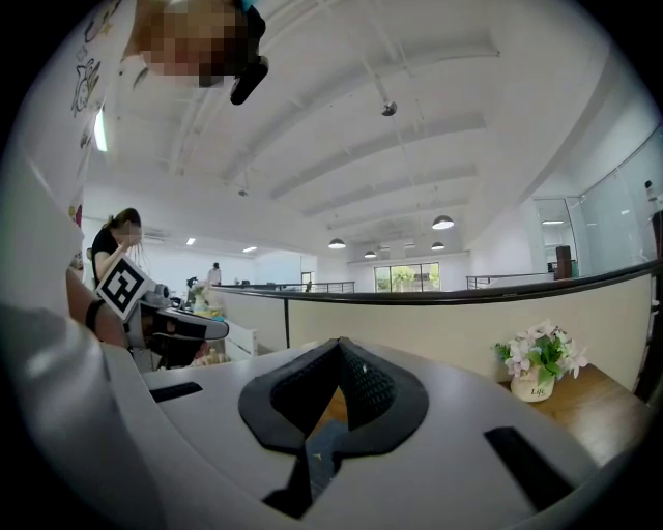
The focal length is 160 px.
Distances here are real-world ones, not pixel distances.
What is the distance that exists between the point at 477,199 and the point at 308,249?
5573 millimetres

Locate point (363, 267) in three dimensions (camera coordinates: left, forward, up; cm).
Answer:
(-89.2, 586.2, -21.0)

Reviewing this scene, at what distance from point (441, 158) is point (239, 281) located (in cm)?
690.8

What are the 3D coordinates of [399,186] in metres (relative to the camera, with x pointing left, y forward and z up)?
(-1.539, 3.657, 1.944)

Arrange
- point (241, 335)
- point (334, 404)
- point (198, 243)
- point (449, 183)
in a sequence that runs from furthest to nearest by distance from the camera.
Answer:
point (198, 243), point (449, 183), point (241, 335), point (334, 404)

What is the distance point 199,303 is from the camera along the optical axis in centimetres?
111.5

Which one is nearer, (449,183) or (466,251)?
(449,183)

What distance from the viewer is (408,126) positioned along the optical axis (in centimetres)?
215.0

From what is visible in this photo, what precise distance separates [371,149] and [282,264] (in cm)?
462.8

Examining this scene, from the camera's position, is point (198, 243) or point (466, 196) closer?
point (466, 196)

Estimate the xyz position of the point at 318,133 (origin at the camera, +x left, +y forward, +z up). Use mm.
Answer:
(389, 2384, 2386)

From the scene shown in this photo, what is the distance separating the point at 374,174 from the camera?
343.0 cm

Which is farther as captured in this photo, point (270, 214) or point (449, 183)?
point (270, 214)

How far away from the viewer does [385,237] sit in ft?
19.819

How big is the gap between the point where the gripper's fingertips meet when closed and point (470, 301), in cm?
47.6

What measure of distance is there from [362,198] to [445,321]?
4.226m

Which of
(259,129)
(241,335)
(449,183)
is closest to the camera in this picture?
(241,335)

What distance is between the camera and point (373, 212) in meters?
4.928

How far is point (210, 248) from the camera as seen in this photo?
14.594 ft

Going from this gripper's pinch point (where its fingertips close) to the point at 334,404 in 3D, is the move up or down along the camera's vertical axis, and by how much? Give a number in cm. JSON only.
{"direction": "down", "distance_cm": 33.6}

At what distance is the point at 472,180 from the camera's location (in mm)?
2978

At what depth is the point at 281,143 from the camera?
98.85 inches

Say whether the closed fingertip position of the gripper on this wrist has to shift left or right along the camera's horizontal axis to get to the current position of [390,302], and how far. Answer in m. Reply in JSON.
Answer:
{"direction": "right", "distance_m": 0.176}

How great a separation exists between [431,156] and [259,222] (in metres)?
4.781

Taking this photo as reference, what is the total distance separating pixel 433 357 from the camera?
394mm

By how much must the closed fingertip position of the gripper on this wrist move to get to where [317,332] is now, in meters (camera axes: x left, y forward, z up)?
(0.088, 0.528, -0.252)

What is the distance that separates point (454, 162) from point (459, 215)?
2236mm
